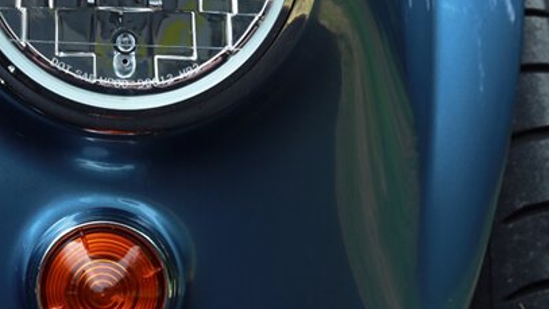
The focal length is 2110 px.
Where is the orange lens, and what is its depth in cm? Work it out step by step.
Pixel: (103, 288)
Opposite edges: (38, 282), (167, 292)
Apparent size = √((167 − 38)² + (292 − 282)²) = 129 px
Real size ≈ 6.7 cm
Depth = focal length × real size / apparent size = 2110 × 6.7 / 129 = 109.6 cm
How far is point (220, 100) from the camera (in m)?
1.081
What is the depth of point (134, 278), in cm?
109.7
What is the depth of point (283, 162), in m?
1.105
